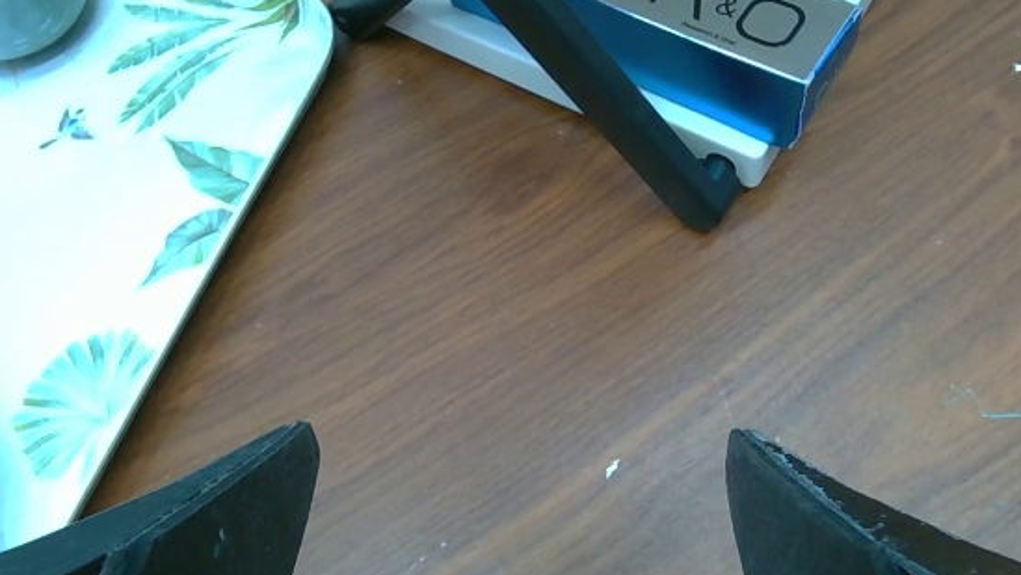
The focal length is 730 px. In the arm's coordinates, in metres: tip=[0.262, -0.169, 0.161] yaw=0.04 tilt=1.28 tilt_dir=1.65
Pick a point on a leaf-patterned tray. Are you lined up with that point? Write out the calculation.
Leaf-patterned tray: at (114, 153)
Where the gripper would land if it went straight down: (581, 548)
Offset right in the image: about -0.241 m
Offset up in the image: about 0.200 m
Image right, in the arm's axes = (cos(yaw), sin(yaw)) = (cos(0.04), sin(0.04)) = (0.999, 0.040)
Image up, in the arm's axes = (-sin(yaw), cos(yaw)) = (-0.040, 0.999)
Move = offset right * image right + offset up * image up = -0.241 * (0.999, 0.040) + 0.200 * (-0.040, 0.999) = (-0.249, 0.190) m
New position = tip + move = (0.262, -0.169) + (-0.249, 0.190) = (0.013, 0.021) m
Length of the move = sqrt((-0.249)^2 + 0.190^2) = 0.313 m
Lined up (within 0.02 m)? 0.313 >= 0.02, so no
